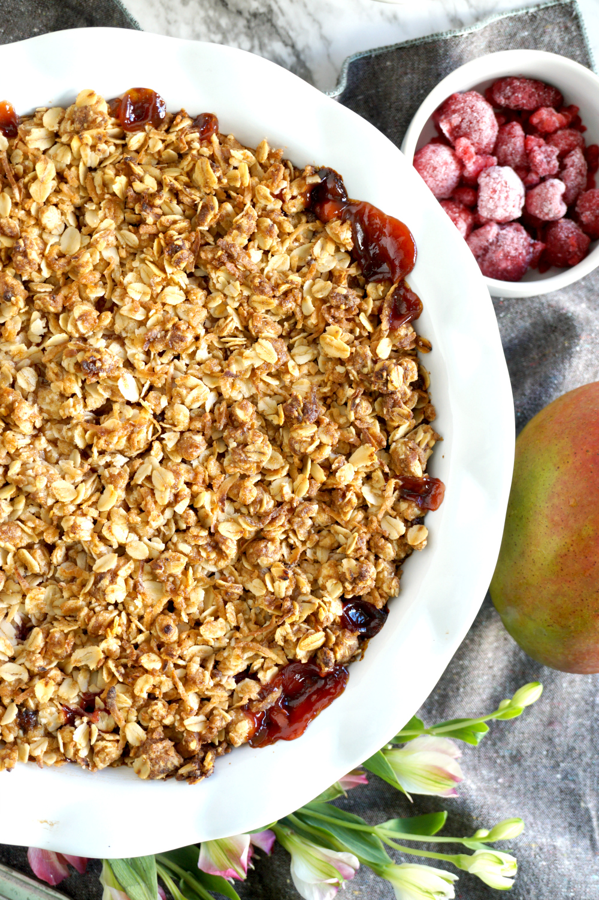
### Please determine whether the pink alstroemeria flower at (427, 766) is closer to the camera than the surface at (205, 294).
no

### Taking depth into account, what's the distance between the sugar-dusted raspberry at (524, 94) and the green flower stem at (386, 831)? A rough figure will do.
Just about 294 mm.

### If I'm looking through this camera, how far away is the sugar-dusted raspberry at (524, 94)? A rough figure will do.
Depth: 416 mm.

